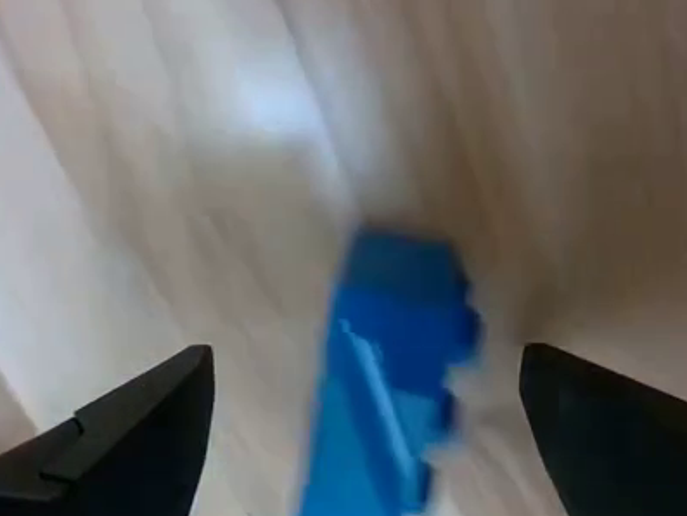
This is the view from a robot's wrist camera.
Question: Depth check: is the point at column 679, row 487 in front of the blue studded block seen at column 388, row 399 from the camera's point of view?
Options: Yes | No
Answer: Yes

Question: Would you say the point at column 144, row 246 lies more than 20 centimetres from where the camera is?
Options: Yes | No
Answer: No

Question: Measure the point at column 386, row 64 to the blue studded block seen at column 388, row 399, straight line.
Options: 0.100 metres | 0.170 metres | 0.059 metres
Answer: 0.059 metres

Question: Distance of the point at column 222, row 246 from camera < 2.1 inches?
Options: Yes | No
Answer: No

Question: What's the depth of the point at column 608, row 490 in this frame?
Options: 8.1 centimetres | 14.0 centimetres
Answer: 8.1 centimetres

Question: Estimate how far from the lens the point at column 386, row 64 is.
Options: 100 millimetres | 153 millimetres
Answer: 100 millimetres

